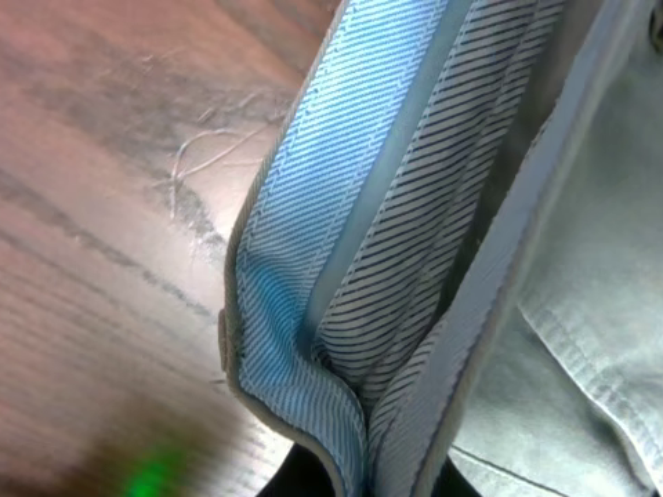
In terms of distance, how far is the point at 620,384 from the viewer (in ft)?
0.463

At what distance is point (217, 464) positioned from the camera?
17.0 centimetres

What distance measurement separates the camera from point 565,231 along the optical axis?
0.133 m

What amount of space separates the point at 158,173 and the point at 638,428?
0.580 ft

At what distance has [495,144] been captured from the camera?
119 mm

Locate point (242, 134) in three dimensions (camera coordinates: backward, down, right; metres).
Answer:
(-0.135, -0.034, -0.026)

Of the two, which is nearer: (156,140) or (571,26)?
(571,26)

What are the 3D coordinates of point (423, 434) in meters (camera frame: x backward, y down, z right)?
(-0.068, 0.029, 0.014)

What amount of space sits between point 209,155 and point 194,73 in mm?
23

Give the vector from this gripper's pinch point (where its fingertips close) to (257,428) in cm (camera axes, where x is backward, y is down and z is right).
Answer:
(-7.0, 3.2, -3.3)

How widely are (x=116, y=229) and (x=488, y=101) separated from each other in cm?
11.7

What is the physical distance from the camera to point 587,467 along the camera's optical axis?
0.486ft

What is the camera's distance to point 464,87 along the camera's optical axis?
0.115 m

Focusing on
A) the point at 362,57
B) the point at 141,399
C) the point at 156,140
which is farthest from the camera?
the point at 141,399

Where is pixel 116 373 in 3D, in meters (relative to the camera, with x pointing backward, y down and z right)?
(-0.161, 0.043, -0.074)

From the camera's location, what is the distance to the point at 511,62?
11.6 cm

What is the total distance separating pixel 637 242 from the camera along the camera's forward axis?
132 millimetres

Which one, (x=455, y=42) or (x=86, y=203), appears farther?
(x=86, y=203)

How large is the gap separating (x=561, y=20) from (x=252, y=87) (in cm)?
8.7

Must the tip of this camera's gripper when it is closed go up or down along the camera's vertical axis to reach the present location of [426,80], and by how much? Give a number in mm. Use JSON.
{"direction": "up", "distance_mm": 77}

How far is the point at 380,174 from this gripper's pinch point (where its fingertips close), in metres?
0.057

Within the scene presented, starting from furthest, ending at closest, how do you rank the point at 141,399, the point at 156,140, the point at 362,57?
the point at 141,399 > the point at 156,140 > the point at 362,57

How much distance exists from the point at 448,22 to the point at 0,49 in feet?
0.404

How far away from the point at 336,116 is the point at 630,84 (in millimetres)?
85

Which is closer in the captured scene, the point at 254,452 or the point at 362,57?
the point at 362,57

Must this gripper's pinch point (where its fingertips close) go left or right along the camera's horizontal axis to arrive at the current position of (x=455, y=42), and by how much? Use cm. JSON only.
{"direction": "right", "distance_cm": 2.5}

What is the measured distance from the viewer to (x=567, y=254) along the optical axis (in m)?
0.135
